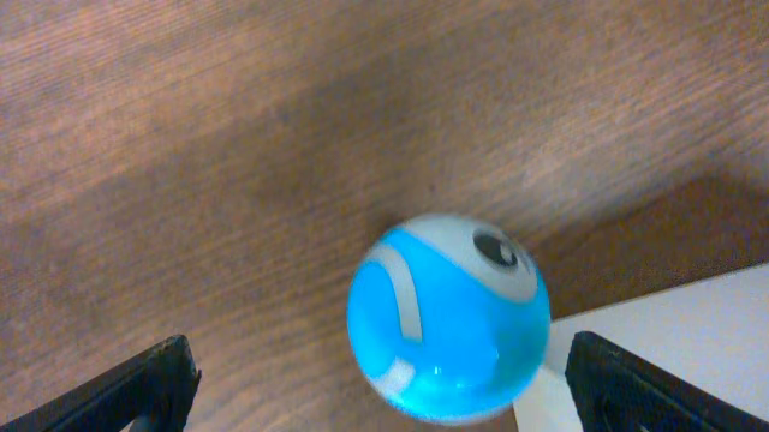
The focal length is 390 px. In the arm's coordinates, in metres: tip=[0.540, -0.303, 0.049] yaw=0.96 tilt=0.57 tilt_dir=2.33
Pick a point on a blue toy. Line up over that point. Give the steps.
Blue toy: pixel (449, 306)
Where the gripper would land: (381, 352)
Offset right in the picture: about 0.016 m
Offset up in the picture: about 0.012 m
Picture right, in the arm's axes = (cos(yaw), sin(yaw)) = (cos(0.96), sin(0.96)) = (0.574, 0.819)
Picture up, in the arm's axes = (-sin(yaw), cos(yaw)) = (-0.819, 0.574)
Move = offset right * picture right + offset up * picture up = 0.016 * (0.574, 0.819) + 0.012 * (-0.819, 0.574) = (-0.001, 0.020) m
Target = tip + move = (0.540, -0.303) + (-0.001, 0.020) = (0.539, -0.283) m
Distance to move = sqrt((-0.001)^2 + 0.020^2) = 0.02002 m
Lined up before moving (within 0.02 m)? 0.02002 >= 0.02, so no
